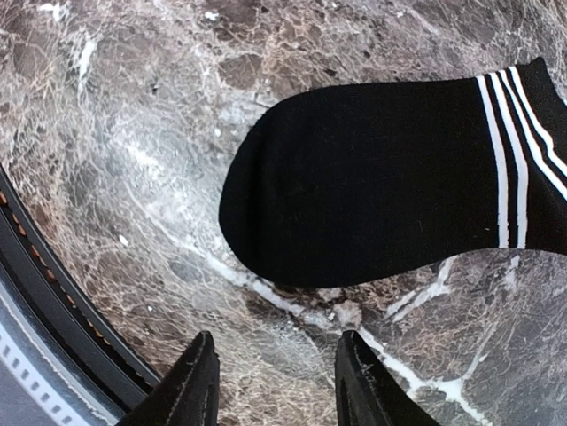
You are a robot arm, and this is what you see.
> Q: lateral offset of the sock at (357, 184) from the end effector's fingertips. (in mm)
right by 31
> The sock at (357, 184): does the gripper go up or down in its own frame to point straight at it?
up
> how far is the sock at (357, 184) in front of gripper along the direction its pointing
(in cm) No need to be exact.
5
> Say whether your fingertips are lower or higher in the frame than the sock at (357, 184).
lower
